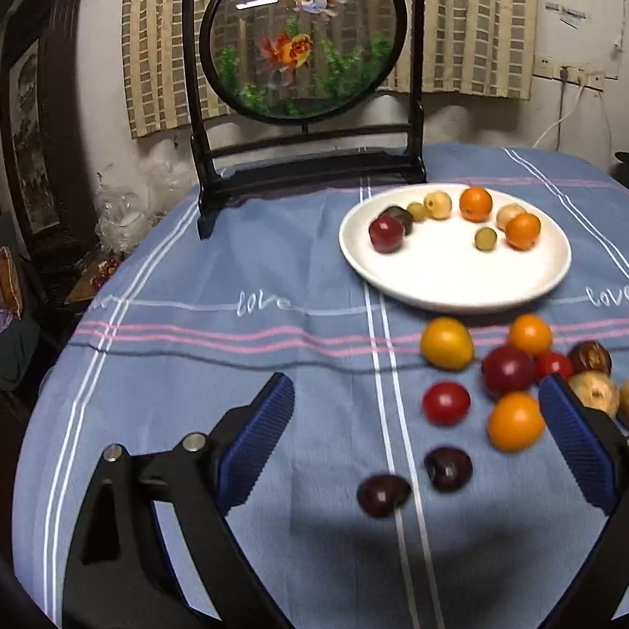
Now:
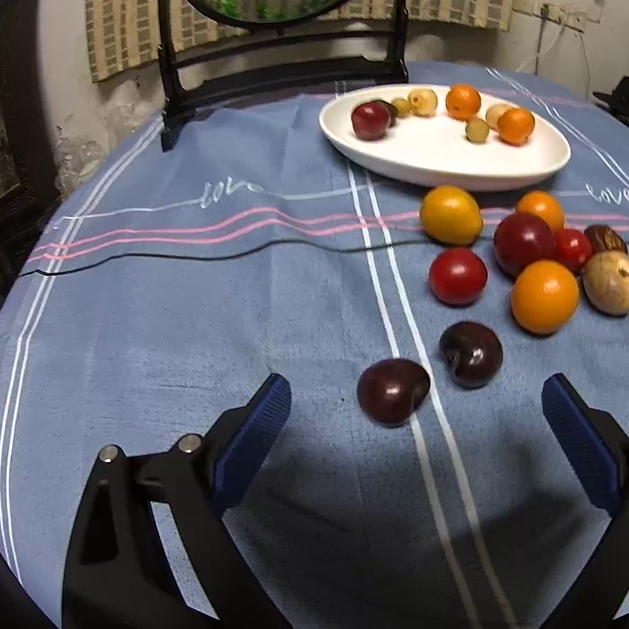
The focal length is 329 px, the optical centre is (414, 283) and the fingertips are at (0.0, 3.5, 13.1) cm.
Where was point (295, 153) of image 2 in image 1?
[319, 264]
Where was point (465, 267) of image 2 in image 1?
[451, 397]
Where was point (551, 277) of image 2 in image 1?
[521, 408]
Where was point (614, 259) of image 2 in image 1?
[589, 383]
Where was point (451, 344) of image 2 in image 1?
[430, 463]
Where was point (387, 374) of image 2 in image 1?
[378, 486]
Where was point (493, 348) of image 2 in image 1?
[464, 467]
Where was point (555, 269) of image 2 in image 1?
[527, 399]
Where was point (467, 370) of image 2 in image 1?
[441, 482]
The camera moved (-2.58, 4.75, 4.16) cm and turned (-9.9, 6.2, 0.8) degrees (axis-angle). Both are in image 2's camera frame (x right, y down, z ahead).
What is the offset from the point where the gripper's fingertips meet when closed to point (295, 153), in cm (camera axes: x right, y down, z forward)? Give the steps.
In image 1: (319, 264)
Lens distortion: too large to triangulate
Depth by eye ≈ 28.1 cm
Right of the camera ≈ -11.3 cm
Down from the camera ≈ -12.4 cm
From the fingertips = (right, down, depth) − fingertips = (-11.3, -12.4, 28.1) − (0.0, 3.5, 13.1) = (-11.3, -15.9, 15.0) cm
Between the fingers? no
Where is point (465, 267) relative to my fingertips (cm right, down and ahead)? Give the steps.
In image 1: (451, 397)
Lens distortion: too large to triangulate
Depth by eye ≈ 17.3 cm
Right of the camera = (x − centre x) × depth ÷ focal length = (465 − 414) × 17.3 ÷ 329 = 2.7 cm
Down from the camera = (y − centre y) × depth ÷ focal length = (267 − 283) × 17.3 ÷ 329 = -0.8 cm
From the fingertips = (right, down, depth) − fingertips = (2.7, -0.8, 17.3) − (0.0, 3.5, 13.1) = (2.7, -4.3, 4.2) cm
Between the fingers? no
